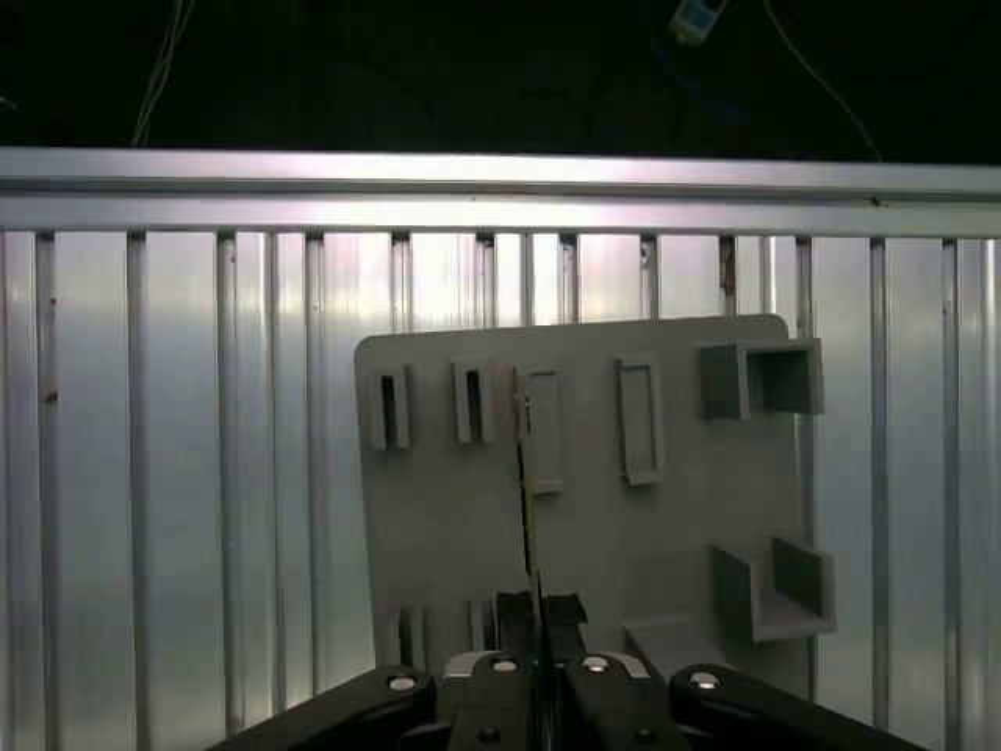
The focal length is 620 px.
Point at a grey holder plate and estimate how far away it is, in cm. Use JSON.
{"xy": [651, 488], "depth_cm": 29.3}
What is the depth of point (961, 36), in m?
1.206
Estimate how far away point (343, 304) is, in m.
0.289
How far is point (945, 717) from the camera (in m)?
0.313
